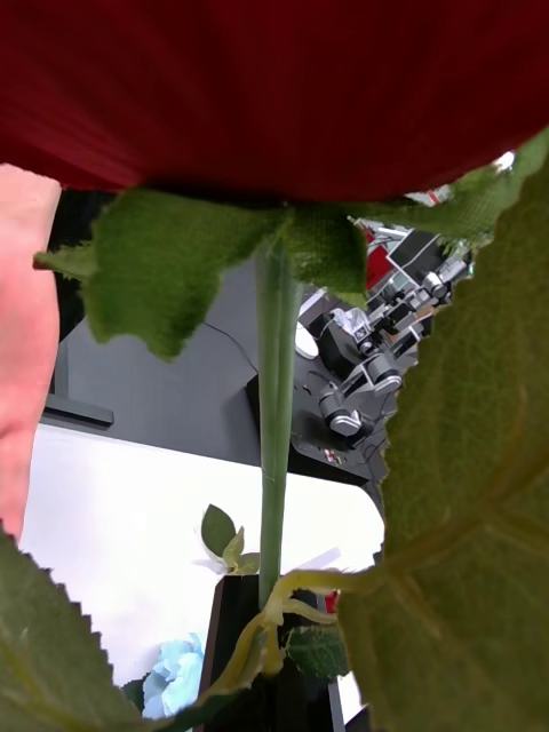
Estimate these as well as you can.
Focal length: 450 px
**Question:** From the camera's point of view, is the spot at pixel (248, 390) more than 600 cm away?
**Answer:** Nope.

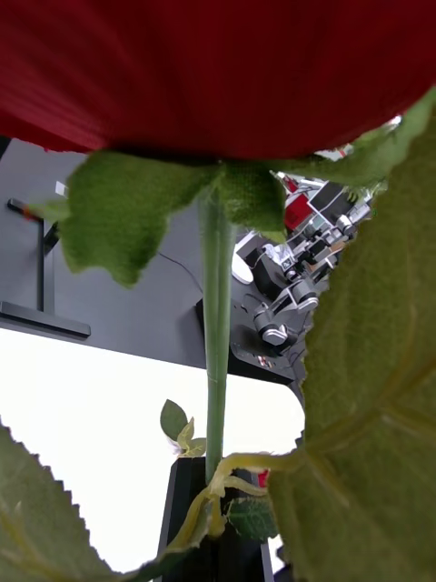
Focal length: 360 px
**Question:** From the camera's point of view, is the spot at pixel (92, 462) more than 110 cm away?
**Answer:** Nope.

